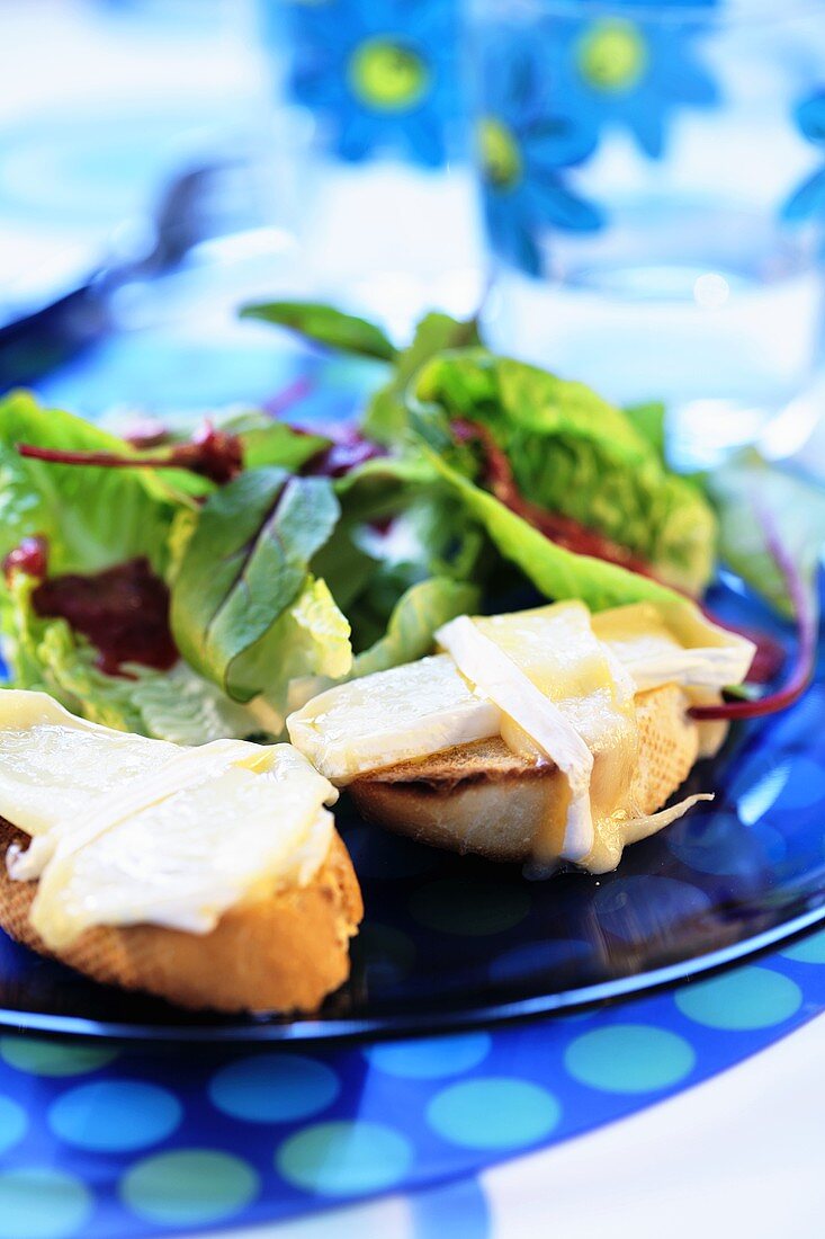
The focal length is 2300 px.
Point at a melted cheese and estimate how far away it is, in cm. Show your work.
Position in the image: (532, 706)
Edges: (292, 732), (745, 673)
Size in the image = sqrt((745 - 292)^2 + (732 - 673)^2) = 457 px
Actual size ≈ 7.2 cm
Distance = focal length * actual size / size in the image = 2300 * 7.2 / 457 = 36.2 cm
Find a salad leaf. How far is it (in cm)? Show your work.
Position in the image: (579, 458)
Edges: (438, 357), (713, 558)
Size in the image = sqrt((713 - 438)^2 + (558 - 357)^2) = 341 px
Actual size ≈ 6.7 cm
Distance = focal length * actual size / size in the image = 2300 * 6.7 / 341 = 45.2 cm
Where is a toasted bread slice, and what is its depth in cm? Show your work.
Position in the image: (520, 785)
Edges: (365, 816), (697, 746)
Size in the image = sqrt((697 - 365)^2 + (816 - 746)^2) = 339 px
Actual size ≈ 5.2 cm
Distance = focal length * actual size / size in the image = 2300 * 5.2 / 339 = 35.3 cm
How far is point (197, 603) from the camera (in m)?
0.404
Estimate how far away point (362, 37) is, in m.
0.611
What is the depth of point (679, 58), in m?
0.511
